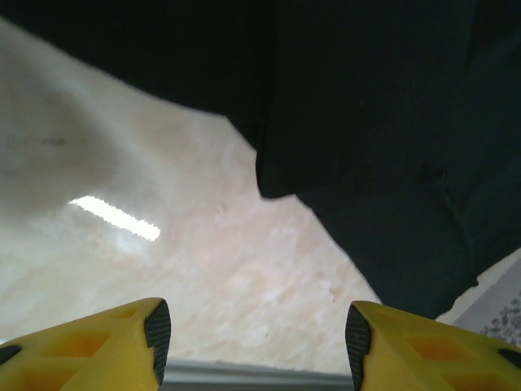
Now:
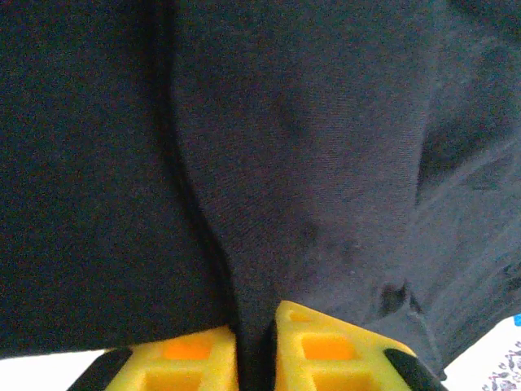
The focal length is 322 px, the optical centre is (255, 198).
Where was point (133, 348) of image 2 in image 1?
on the gripper
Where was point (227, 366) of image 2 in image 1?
on the gripper
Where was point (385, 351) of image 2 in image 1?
on the gripper
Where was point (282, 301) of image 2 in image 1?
on the gripper
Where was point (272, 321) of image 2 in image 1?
on the gripper
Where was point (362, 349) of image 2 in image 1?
on the gripper
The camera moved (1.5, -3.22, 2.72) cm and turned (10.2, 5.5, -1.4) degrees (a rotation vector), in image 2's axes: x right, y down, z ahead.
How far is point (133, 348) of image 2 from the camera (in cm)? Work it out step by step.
Same point in image 1: it moves with the camera, so can't triangulate
Depth ≈ 6.4 cm
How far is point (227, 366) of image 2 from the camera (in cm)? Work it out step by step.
Same point in image 1: it moves with the camera, so can't triangulate
Depth ≈ 5.8 cm
